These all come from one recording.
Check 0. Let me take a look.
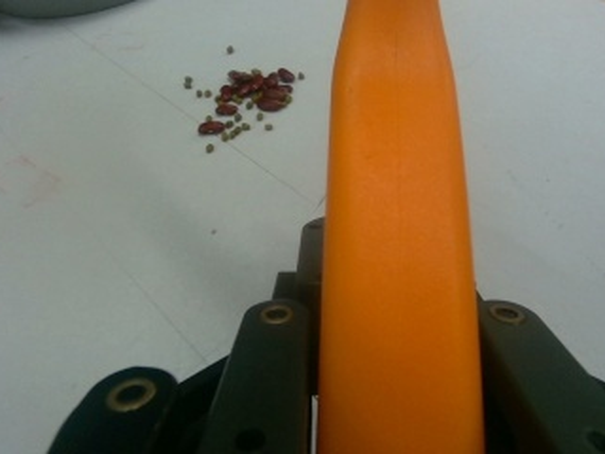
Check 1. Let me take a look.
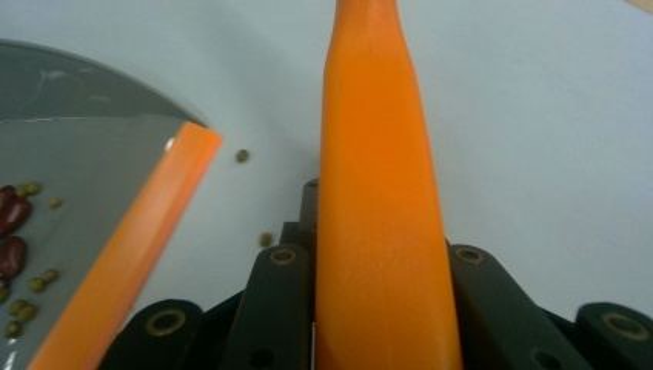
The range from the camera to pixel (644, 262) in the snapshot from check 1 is 5 inches.
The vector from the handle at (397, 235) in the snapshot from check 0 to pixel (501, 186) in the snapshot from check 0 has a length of 7 inches.
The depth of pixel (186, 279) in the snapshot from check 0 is 8 inches.
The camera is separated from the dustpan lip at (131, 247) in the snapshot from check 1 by 5 inches.
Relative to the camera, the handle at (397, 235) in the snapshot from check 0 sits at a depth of 3 inches.
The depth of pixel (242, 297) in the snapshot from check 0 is 8 inches.
